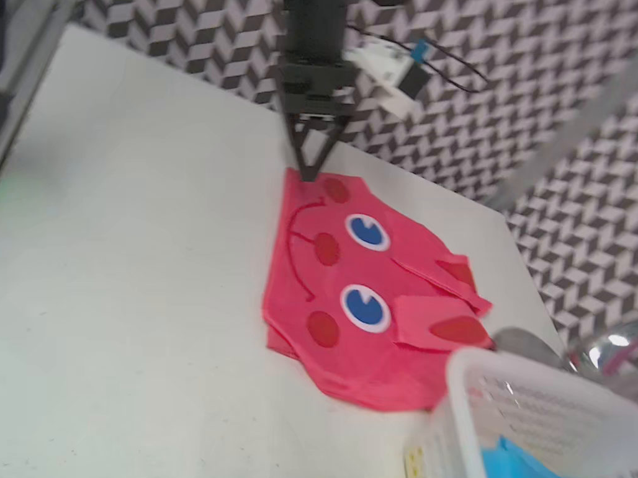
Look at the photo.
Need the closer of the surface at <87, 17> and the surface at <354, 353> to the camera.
the surface at <354, 353>
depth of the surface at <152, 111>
0.465 m
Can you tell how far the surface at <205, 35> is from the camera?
0.537 m
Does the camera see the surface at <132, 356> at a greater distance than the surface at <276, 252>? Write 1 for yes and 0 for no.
0
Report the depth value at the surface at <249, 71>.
0.578 m
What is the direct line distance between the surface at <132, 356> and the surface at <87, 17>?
0.414 m
